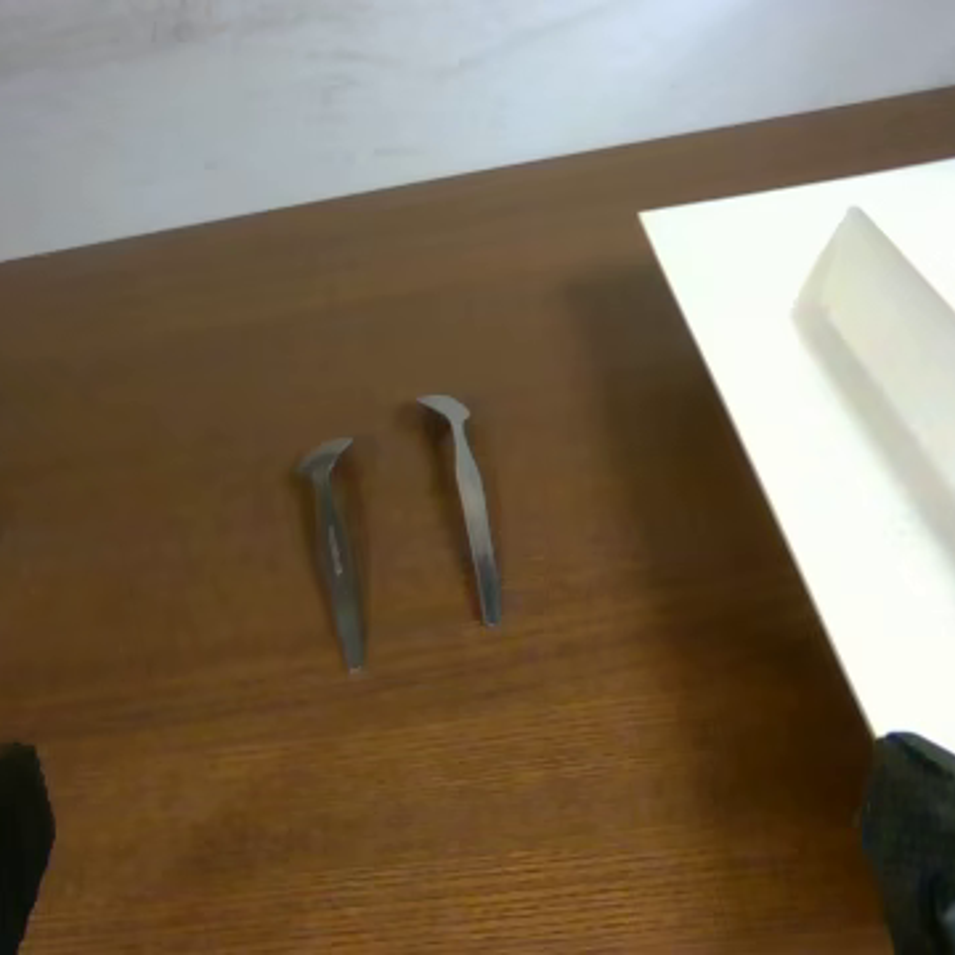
The left-right offset of the dull metal spoon at (439, 401) with respect to the end effector is 1.1 centimeters to the left.
Along the camera's viewing axis, the dull metal spoon at (439, 401) is 38.9 centimeters out.
